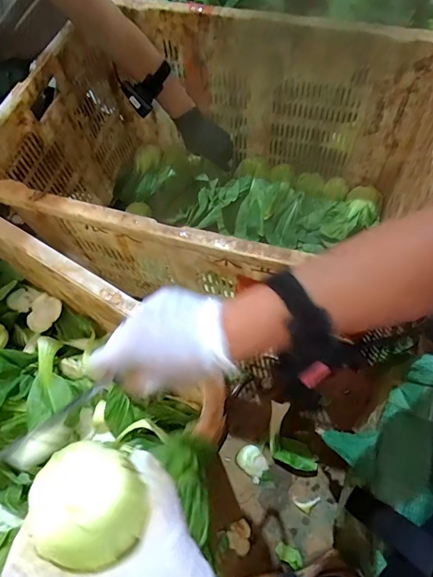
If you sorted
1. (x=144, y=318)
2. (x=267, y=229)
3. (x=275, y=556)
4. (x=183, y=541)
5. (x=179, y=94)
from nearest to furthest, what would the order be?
(x=183, y=541) → (x=144, y=318) → (x=275, y=556) → (x=179, y=94) → (x=267, y=229)

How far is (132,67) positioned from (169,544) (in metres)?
0.758

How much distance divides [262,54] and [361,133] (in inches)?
9.92

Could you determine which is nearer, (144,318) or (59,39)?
(144,318)

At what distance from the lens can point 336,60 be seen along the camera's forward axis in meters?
0.737

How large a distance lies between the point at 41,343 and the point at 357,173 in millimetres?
715

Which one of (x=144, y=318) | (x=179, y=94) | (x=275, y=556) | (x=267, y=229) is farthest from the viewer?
(x=267, y=229)

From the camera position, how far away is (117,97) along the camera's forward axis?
0.866m

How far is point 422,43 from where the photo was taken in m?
0.639

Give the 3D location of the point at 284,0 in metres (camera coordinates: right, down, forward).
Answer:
(0.155, -0.661, 0.930)

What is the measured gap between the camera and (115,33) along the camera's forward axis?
69.4 centimetres

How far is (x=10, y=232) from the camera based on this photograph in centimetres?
53.6

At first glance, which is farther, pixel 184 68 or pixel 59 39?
pixel 184 68

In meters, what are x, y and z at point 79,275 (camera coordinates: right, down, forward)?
(-0.165, -0.016, 0.500)

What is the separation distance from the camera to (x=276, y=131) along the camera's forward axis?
89.5 cm

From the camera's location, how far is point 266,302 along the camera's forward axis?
318 millimetres

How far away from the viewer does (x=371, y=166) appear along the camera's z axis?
2.836 feet

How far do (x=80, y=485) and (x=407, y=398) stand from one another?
1.448 ft

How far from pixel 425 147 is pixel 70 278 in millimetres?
593

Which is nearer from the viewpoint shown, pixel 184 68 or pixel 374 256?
pixel 374 256

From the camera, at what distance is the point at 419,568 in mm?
388

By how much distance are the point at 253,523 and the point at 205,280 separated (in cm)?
40.6

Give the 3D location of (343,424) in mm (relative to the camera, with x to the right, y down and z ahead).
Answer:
(227, 244, 737)
